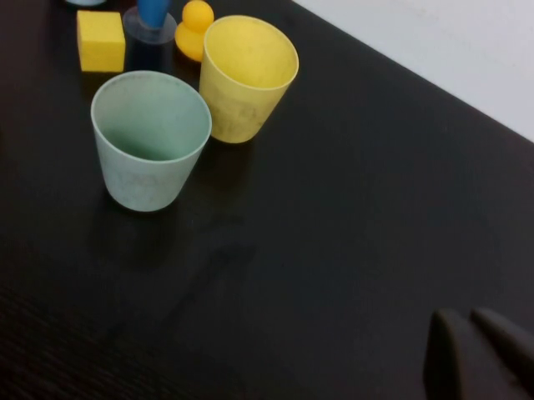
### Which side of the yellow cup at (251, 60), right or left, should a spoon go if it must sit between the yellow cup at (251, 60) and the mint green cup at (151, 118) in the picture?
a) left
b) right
a

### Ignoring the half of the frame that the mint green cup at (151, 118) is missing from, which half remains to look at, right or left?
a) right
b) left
b

